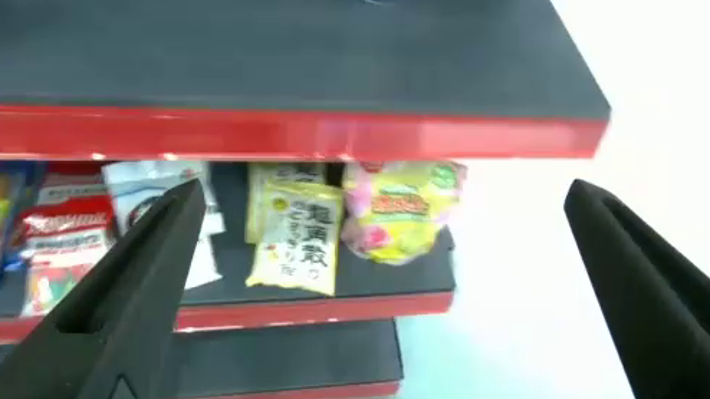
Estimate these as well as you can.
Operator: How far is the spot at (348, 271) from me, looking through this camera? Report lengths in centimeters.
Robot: 76.8
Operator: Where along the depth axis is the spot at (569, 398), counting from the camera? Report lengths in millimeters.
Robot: 1287
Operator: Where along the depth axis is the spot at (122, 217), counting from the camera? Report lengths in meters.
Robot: 0.701
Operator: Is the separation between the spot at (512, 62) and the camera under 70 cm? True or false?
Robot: true
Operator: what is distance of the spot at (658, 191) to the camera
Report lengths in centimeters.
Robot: 173.3
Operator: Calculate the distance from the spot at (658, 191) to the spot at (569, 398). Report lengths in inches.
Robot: 35.0
